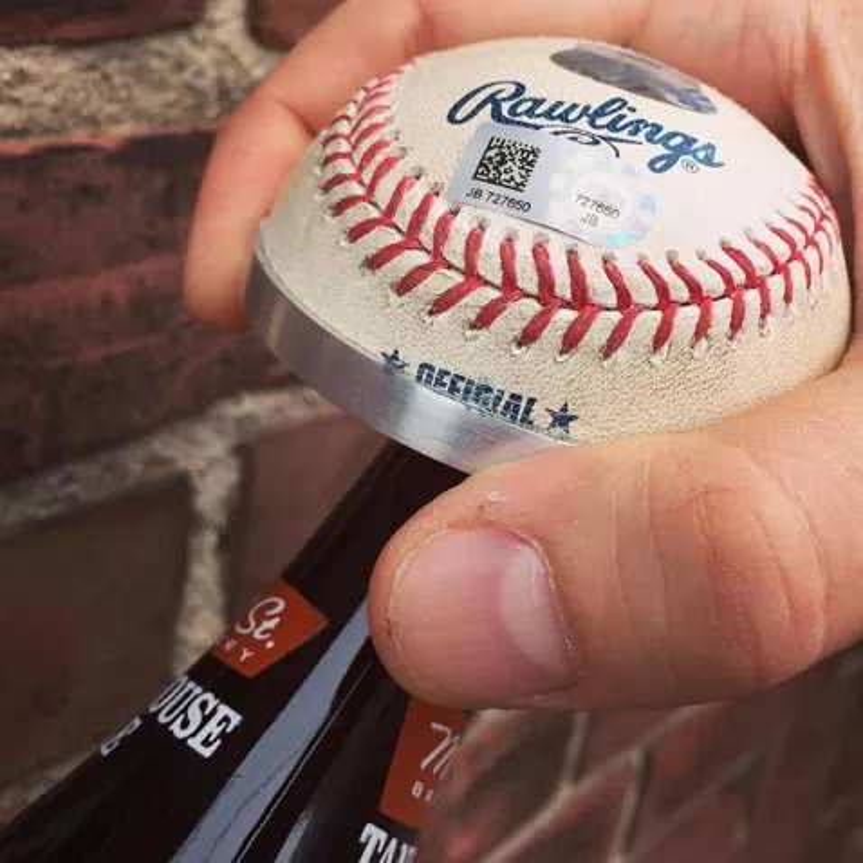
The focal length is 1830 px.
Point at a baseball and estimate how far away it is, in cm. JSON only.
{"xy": [567, 239], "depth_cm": 21.8}
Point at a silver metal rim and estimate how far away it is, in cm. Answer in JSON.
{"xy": [378, 383], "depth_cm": 22.1}
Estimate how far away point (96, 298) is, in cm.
30.5
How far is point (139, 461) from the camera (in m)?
0.324
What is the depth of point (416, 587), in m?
0.216
